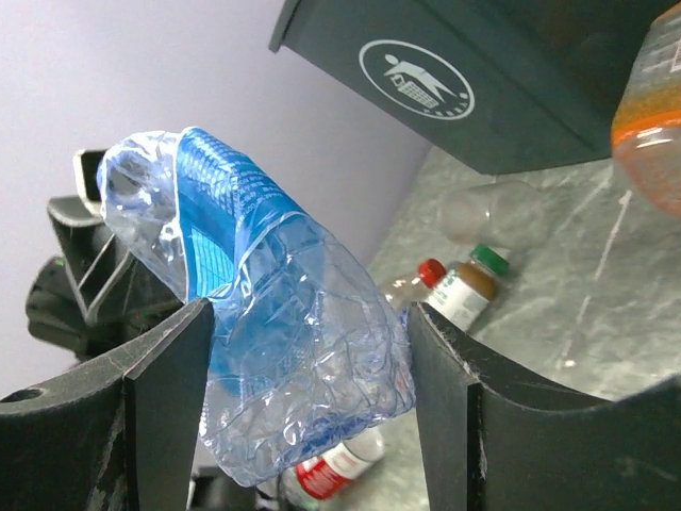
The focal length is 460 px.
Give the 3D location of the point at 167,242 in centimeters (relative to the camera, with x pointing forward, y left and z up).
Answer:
(18.6, 7.0, 0.5)

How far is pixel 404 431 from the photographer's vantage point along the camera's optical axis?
506mm

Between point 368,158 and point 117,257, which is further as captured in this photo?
point 368,158

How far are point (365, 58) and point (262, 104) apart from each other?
0.387 meters

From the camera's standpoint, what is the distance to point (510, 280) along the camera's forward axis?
1.616ft

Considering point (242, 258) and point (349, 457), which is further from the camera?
point (349, 457)

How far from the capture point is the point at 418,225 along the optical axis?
0.774 metres

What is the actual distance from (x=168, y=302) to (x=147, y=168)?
14.0cm

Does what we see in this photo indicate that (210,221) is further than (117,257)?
No

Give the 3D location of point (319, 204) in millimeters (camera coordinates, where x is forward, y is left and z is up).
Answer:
(860, 39, 94)

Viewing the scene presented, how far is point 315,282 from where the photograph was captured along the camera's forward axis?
5.50 inches

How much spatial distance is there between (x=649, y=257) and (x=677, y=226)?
0.099 ft

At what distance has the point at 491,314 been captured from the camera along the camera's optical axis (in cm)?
49.1

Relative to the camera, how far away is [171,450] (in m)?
0.098

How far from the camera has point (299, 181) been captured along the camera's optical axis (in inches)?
33.37

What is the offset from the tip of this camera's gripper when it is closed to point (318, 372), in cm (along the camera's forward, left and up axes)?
(-1.6, -0.2, -1.6)

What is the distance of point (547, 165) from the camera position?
533mm

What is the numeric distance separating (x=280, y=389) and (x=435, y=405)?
51mm

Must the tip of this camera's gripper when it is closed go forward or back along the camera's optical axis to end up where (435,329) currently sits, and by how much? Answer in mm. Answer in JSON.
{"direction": "back", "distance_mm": 37}

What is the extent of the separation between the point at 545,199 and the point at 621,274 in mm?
159

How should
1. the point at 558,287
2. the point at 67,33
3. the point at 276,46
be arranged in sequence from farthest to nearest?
the point at 67,33 → the point at 276,46 → the point at 558,287

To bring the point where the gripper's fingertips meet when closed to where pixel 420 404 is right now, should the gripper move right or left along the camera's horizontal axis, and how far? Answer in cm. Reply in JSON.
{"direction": "right", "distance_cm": 2.9}

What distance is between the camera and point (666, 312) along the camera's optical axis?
32.7 cm

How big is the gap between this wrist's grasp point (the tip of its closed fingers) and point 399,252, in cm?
64.2

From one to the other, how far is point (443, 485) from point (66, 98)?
0.821 metres

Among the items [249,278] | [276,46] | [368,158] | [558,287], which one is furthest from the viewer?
[368,158]

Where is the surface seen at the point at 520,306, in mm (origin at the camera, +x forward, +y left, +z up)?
(457, -178, -50)
